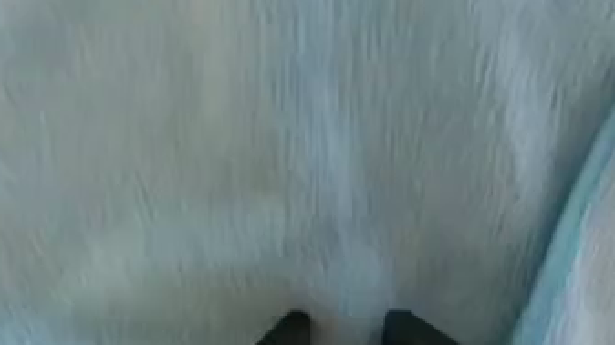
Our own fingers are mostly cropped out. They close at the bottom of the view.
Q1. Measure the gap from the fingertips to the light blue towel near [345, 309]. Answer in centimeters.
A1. 0.6cm

